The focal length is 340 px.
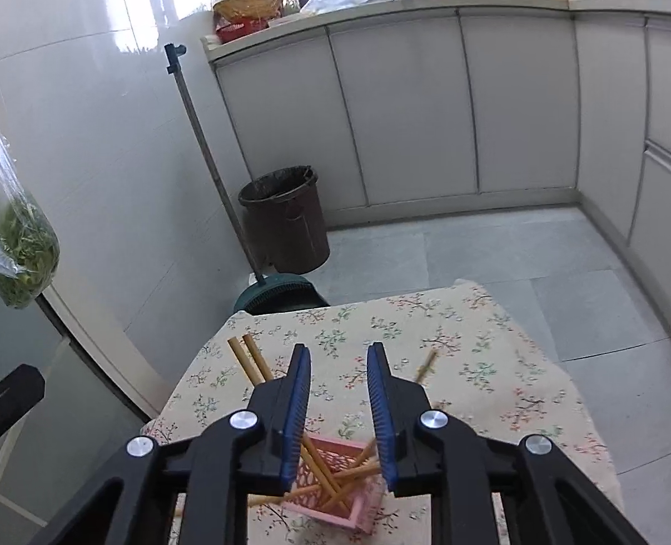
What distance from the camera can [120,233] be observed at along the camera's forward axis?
614mm

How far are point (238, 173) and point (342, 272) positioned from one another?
1.670 ft

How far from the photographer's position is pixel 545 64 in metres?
0.80

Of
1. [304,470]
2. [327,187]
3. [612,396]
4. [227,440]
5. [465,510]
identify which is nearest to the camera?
[465,510]

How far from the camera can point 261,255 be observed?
3.925ft

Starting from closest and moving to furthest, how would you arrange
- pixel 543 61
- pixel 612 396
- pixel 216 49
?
pixel 612 396, pixel 543 61, pixel 216 49

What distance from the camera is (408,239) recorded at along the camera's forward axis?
117.7 cm

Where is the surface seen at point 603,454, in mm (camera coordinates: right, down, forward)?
(300, 205, 253)

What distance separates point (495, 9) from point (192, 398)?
1251 millimetres

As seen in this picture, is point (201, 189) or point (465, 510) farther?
point (201, 189)

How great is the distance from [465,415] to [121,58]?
0.97 m

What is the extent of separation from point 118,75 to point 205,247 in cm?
53.5

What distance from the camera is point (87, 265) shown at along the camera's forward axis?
1.704ft

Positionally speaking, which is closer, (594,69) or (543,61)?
(594,69)

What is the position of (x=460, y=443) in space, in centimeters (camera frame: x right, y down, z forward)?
(2.9, 4.0, 7.0)

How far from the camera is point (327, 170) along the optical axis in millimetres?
1173

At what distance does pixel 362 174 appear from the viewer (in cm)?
116.6

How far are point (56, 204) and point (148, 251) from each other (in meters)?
0.27

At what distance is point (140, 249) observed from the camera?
2.211 ft

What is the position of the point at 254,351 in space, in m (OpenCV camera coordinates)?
(-0.072, 0.070, 0.292)

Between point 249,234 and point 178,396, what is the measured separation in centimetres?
75.7

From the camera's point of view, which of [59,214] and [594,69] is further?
[594,69]

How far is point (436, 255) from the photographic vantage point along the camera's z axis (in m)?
1.07
